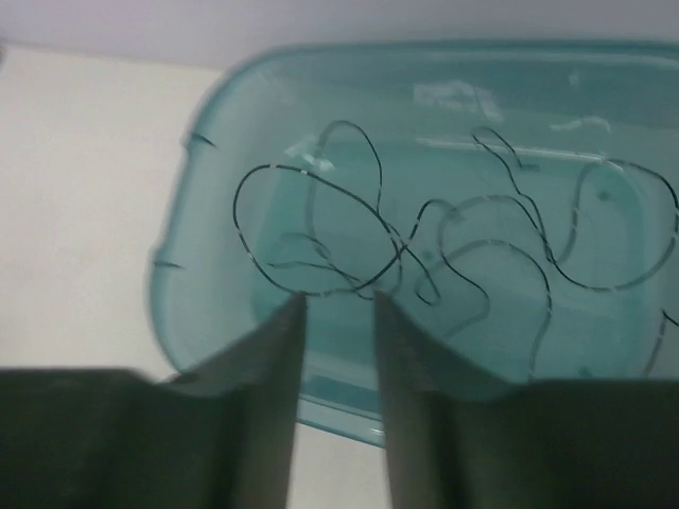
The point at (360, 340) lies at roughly 33 centimetres from the camera.
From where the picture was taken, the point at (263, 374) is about 8 centimetres away.
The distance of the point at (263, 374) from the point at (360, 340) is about 25 centimetres.
